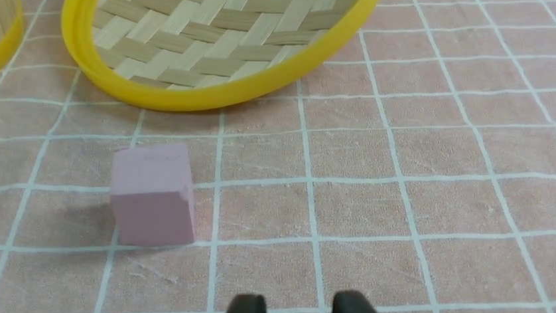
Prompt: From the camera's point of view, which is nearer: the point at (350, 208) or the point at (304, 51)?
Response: The point at (350, 208).

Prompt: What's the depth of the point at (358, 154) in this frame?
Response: 13.1 inches.

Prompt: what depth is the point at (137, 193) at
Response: 10.3 inches.

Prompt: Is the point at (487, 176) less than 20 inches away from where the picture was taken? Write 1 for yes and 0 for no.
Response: 1

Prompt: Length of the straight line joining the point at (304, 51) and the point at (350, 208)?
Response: 4.0 inches.

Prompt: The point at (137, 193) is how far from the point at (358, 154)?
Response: 5.1 inches.

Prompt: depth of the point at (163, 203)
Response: 10.5 inches.

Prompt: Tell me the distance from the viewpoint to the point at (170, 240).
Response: 11.1 inches.

